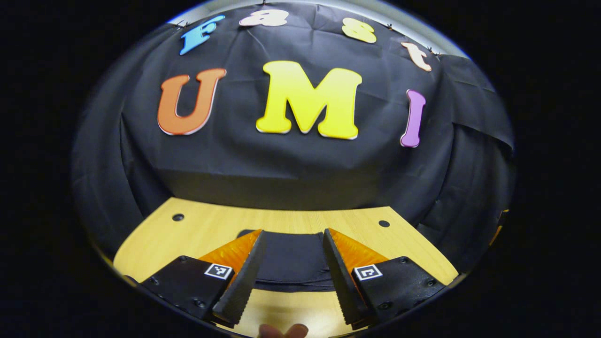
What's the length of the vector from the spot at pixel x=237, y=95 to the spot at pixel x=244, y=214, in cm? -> The direct distance between the spot at pixel x=237, y=95 and the spot at pixel x=244, y=214 works out to 46.1 centimeters.
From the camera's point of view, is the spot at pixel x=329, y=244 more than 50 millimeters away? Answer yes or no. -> Yes
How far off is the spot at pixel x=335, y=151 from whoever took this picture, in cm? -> The estimated depth of the spot at pixel x=335, y=151 from the camera is 47.4 centimeters.
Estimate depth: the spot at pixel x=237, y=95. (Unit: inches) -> The camera is separated from the spot at pixel x=237, y=95 by 15.7 inches.
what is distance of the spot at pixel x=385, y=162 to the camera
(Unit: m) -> Seen from the camera, the spot at pixel x=385, y=162 lies at a depth of 0.506 meters.
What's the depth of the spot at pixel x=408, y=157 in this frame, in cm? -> In camera coordinates, the spot at pixel x=408, y=157 has a depth of 50.7 centimeters.
